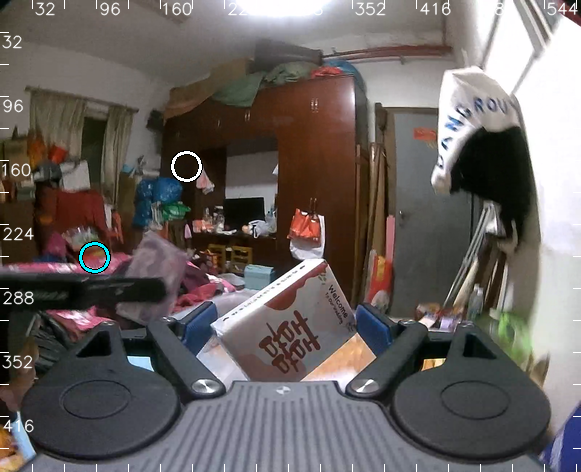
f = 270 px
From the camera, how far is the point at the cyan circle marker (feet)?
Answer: 8
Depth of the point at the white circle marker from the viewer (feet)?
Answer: 10
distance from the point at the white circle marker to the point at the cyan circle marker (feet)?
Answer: 5
